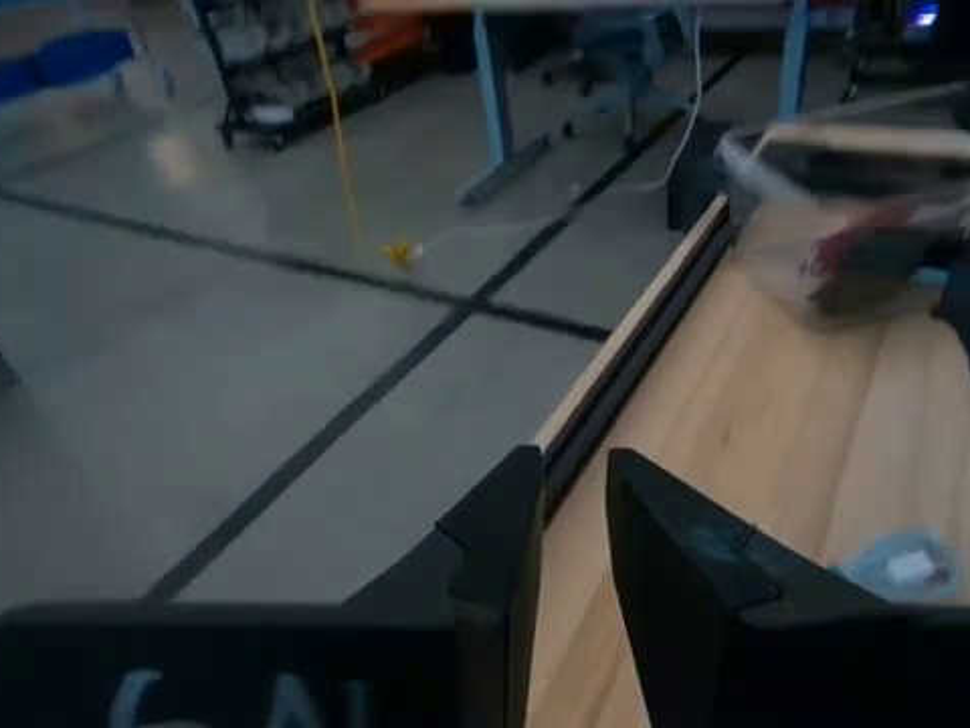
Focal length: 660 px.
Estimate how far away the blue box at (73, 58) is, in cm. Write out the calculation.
True size ≈ 66.1 cm
Edges: (34, 68), (130, 44)
Size in the image = √((130 - 34)² + (68 - 44)²) = 99 px
Depth = focal length · true size / size in the image = 660 · 66.1 / 99 = 440.7 cm
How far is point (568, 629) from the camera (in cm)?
30.7
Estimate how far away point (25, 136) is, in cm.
477.9
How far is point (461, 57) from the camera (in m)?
4.787
